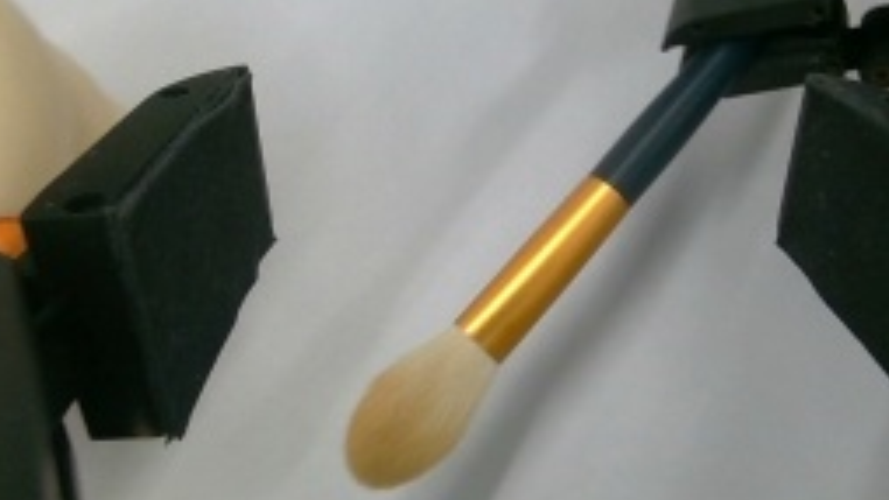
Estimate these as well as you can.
Question: The gold ferrule — real length in inches? Just the number.
Answer: 1.8

Question: Edge to edge, how wide is the gold ferrule in inches? Just the number.
Answer: 0.5

Question: I'd like the distance from the camera to the makeup brush at pixel (418, 403). Give it in inches. Just the number.
Answer: 6.1

